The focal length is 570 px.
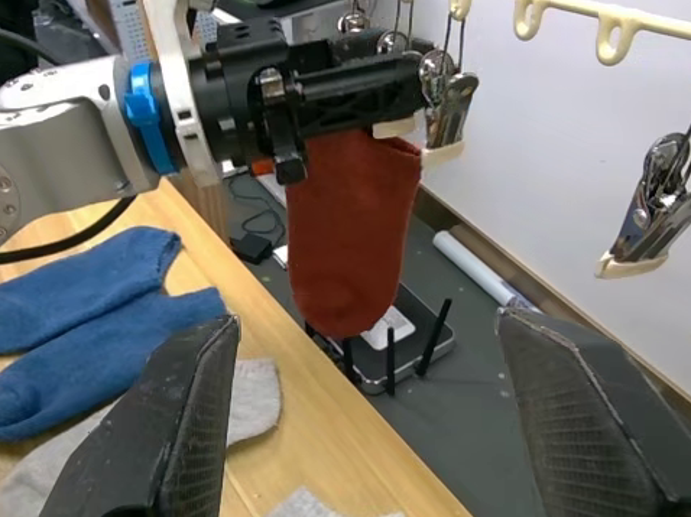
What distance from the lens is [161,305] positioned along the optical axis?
1.570ft

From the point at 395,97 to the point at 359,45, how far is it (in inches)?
1.41

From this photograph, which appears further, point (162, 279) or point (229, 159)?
point (162, 279)

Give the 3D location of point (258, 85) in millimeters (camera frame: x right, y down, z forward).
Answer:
(-39, -76, 250)

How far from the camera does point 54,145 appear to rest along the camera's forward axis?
9.41 inches

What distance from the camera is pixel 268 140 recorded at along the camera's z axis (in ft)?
0.857

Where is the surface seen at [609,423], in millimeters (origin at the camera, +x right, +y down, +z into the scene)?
(31, 20, 68)

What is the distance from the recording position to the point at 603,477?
0.069 meters

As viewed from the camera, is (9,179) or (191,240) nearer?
(9,179)

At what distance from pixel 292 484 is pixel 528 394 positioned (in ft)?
1.058

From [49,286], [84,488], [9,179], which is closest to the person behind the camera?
[84,488]

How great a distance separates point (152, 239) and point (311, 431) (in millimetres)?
246

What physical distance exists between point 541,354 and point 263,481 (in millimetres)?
335

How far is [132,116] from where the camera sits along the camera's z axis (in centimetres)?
24.6

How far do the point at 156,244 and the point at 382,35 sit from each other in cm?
33.1

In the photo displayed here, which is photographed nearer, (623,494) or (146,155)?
(623,494)

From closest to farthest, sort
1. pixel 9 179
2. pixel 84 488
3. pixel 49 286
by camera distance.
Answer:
1. pixel 84 488
2. pixel 9 179
3. pixel 49 286

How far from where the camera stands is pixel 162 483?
0.060m

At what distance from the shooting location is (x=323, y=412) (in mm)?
423

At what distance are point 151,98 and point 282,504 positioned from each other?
0.876 ft

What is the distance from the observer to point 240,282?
51.1 centimetres

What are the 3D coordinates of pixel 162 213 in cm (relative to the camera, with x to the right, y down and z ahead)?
(-19.3, -4.8, 59.3)

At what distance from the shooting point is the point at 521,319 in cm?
10.0
